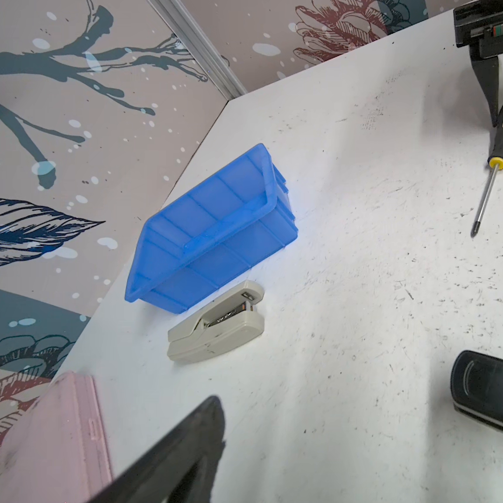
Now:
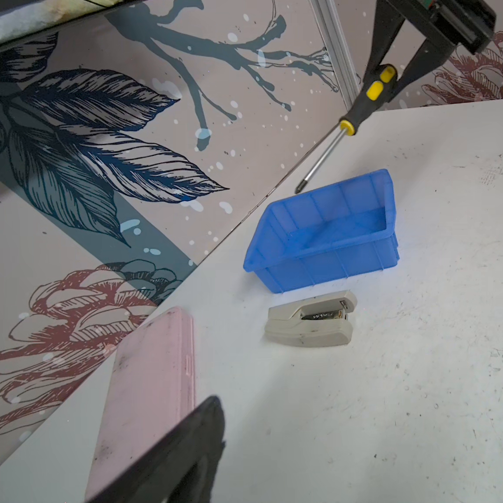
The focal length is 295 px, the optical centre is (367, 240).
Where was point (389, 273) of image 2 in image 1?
[291, 248]
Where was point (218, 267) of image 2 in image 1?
[112, 310]
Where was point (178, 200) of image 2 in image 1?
[37, 254]
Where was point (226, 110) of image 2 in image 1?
[66, 133]
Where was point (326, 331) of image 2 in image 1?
[231, 330]
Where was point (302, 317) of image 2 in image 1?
[206, 326]
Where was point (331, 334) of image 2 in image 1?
[237, 331]
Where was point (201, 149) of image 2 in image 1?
[48, 186]
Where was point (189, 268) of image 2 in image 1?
[82, 325]
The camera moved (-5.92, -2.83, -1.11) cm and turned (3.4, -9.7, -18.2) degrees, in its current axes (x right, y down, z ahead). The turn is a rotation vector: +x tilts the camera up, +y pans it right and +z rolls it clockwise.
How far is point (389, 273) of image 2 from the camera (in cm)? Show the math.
Same point in image 1: (291, 248)
Lens distortion: small
Corrected for the turn = (291, 248) rotated by (-3.4, 9.7, 18.2) degrees = (340, 249)
Shift in x = 340 - 389 = -49 px
Pixels from centre = 340 - 367 = -27 px
Depth = (focal length × move right - pixels from centre × move ahead) / shift = (295 × (-5.92) - (-27) × (-1.11)) / (-49) = (-1746.4 - 29.97) / (-49) = -1776.37 / (-49) = 36.3 cm
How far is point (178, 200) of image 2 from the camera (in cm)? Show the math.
Same point in image 1: (37, 254)
Lens distortion: small
Corrected for the turn = (37, 254) rotated by (-3.4, 9.7, 18.2) degrees = (140, 187)
Shift in x = 140 - 178 = -38 px
Pixels from centre = 140 - 367 = -227 px
Depth = (focal length × move right - pixels from centre × move ahead) / shift = (295 × (-5.92) - (-227) × (-1.11)) / (-38) = (-1746.4 - 251.97) / (-38) = -1998.37 / (-38) = 52.6 cm
